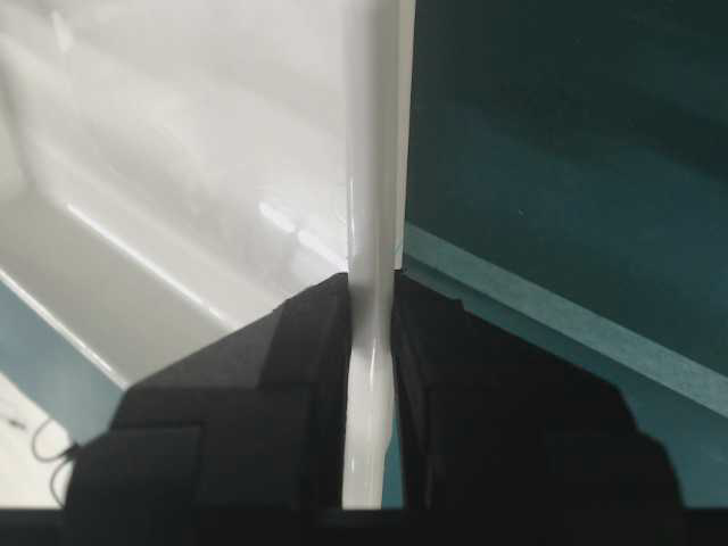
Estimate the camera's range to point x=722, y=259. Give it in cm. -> 17.9 centimeters.
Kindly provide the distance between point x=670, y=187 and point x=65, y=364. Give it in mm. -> 360 millimeters.
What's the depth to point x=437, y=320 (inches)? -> 4.5 inches.
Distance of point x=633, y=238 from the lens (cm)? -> 19.0 centimeters.
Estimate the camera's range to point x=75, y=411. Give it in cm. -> 45.3 centimeters.
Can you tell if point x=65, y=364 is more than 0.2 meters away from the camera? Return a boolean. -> True
